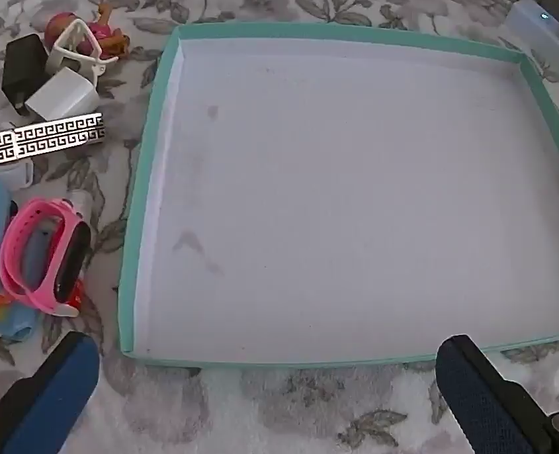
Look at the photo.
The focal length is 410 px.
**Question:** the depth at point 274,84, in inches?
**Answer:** I'd estimate 10.9 inches.

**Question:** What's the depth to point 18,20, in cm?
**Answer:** 31.8 centimeters from the camera.

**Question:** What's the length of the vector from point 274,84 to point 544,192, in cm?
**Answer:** approx 21.1 centimeters

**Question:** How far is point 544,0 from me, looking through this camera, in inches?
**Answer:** It's roughly 18.2 inches from the lens.

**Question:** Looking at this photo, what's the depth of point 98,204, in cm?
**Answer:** About 23.4 centimeters from the camera.

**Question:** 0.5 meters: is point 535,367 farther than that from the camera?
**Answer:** No

